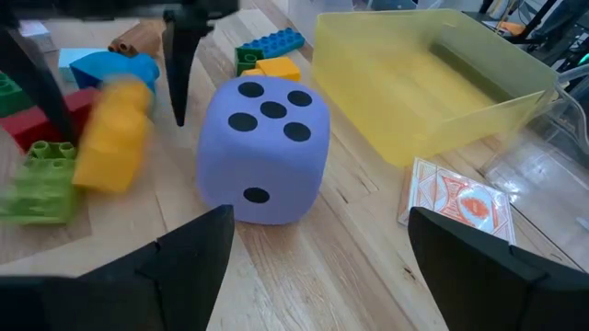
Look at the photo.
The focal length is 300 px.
- Please estimate how far the green brick at pixel (15, 101) lies ahead of the gripper tips along its pointing axis. Measure in cm. Format: JSON
- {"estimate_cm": 14.4}
- What is the depth gap between the gripper fingertips and the yellow plastic bin at pixel (433, 84), along the approach direction only (cm)? Format: JSON
- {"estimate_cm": 32.9}
- How much should the hand move in the plane at right angles to the fingers to point right at the yellow plastic bin at pixel (433, 84) (cm)? Format: JSON Count right and up as positive.
- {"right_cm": 17.9, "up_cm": 1.7}
- L/R offset to the purple die from the tips (cm)? Format: JSON Count right as positive.
- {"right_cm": -2.8}
